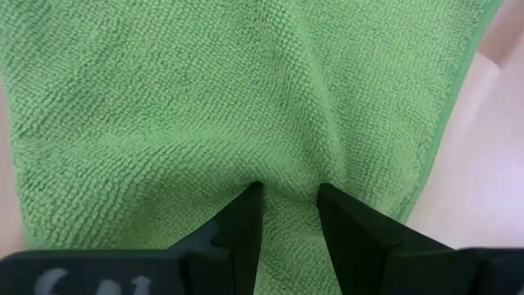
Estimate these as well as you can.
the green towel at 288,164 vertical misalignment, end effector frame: 12 mm up
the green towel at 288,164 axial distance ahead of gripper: 5 mm
